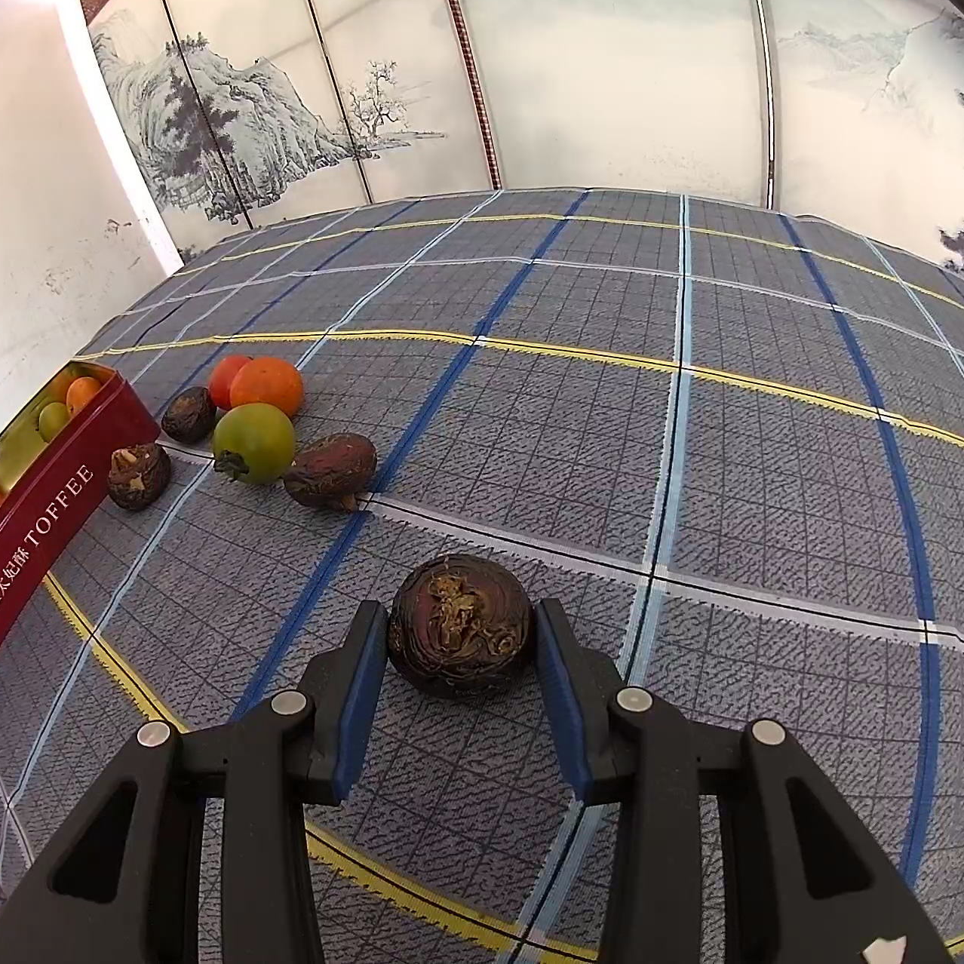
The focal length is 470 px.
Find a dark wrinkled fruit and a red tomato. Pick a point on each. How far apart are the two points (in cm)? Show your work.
Dark wrinkled fruit: at (460, 625), depth ~ 10.4 cm
Red tomato: at (226, 380), depth ~ 22.2 cm
Gap in the image plane ~ 15.5 cm
Depth gap = 22.2 - 10.4 = 11.8 cm
Total distance = sqrt(gap in the image plane**2 + depth gap**2) = sqrt(15.5**2 + 11.8**2) = 19.5 cm
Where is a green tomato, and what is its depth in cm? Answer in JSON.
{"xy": [255, 442], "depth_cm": 17.5}
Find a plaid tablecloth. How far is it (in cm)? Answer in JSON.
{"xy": [726, 452], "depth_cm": 15.4}
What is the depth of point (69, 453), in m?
0.196
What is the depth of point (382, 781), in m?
0.107
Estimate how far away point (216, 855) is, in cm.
9.1
